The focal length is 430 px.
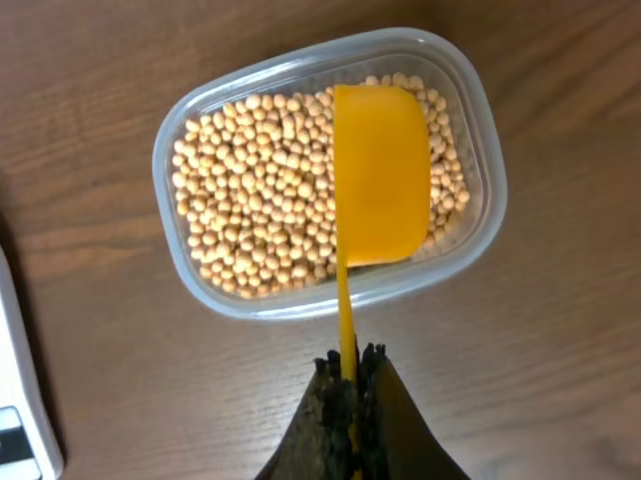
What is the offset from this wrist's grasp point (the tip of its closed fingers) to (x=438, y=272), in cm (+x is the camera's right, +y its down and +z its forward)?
(4.9, -2.0, 9.9)

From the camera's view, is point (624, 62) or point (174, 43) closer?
point (624, 62)

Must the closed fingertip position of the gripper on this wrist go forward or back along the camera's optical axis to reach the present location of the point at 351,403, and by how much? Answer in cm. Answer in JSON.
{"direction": "back", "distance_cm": 1.7}

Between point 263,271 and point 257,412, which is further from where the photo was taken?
point 257,412

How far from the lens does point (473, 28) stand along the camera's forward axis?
0.252m

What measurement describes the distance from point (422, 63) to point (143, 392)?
0.268 m

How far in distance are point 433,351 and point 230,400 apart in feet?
0.444

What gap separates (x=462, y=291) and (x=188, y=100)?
0.605 ft

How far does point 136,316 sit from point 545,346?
0.261m

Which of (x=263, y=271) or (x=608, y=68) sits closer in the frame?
(x=263, y=271)

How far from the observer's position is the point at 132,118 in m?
0.293

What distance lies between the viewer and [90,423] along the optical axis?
12.01 inches

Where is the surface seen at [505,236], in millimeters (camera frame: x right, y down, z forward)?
(110, -2, 252)

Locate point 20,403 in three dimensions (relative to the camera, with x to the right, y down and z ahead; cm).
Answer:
(-19.5, 10.6, 29.0)

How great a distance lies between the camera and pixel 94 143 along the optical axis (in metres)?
0.299

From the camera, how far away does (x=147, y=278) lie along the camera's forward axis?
0.295 m

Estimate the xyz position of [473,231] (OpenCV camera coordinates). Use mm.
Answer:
(69, -4, 192)

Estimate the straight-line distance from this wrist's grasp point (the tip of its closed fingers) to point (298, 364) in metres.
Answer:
0.190

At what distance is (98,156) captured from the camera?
29.8 centimetres

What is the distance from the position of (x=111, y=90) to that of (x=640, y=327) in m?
0.363

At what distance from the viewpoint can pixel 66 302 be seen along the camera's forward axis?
306 mm

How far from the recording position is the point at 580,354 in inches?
9.73

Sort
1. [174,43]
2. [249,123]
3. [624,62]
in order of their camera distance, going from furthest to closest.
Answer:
[174,43], [624,62], [249,123]

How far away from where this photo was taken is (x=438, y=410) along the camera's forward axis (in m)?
0.263

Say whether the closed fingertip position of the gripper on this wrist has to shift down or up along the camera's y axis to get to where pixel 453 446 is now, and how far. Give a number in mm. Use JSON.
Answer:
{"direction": "down", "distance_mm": 93}

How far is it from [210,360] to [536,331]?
0.205 metres

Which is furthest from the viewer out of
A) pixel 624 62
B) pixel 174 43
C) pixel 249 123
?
pixel 174 43
